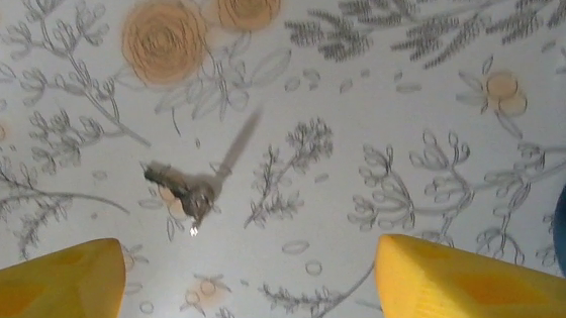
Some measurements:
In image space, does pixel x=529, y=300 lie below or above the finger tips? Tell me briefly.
In the image, pixel x=529, y=300 is below the finger tips.
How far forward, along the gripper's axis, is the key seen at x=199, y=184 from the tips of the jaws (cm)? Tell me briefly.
Roughly 7.3 centimetres.
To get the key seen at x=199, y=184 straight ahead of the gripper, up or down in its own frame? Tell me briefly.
It's down in the gripper's frame.
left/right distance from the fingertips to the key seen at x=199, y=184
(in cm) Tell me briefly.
Should be 2.1 centimetres to the left.
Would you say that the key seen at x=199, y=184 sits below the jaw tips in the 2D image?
No.
